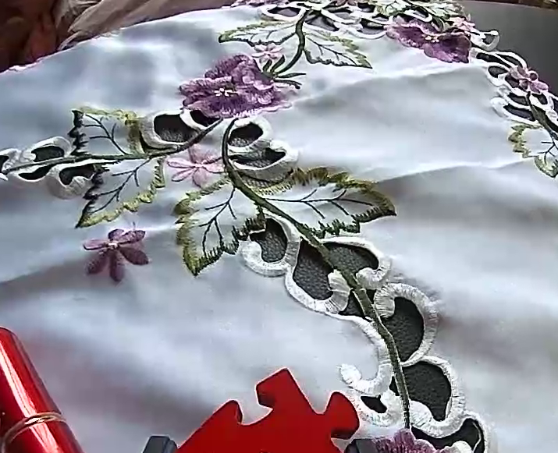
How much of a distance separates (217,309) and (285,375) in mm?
68

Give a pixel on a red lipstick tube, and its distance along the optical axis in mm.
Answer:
(25, 415), 129 mm

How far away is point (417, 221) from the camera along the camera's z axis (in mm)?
205

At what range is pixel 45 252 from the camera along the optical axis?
0.197 metres

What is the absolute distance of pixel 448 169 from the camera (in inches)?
8.87

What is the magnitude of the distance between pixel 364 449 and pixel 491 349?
0.290 feet

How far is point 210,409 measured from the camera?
15.1cm

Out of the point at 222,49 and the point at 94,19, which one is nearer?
the point at 222,49

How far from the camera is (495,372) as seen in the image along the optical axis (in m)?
0.159

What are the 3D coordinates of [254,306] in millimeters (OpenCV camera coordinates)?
(-9, 30, 179)

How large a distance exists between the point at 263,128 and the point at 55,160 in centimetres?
11.1

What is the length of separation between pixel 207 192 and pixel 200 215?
0.046 feet

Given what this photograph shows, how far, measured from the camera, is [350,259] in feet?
0.633

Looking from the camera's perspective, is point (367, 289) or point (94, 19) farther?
point (94, 19)

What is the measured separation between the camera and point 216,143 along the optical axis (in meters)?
0.238

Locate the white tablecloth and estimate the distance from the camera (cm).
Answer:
(341, 153), 23.1 cm

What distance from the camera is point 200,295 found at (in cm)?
18.2

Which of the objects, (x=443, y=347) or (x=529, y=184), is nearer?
(x=443, y=347)

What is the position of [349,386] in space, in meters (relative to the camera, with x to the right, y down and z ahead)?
(0.024, 0.054, 0.155)
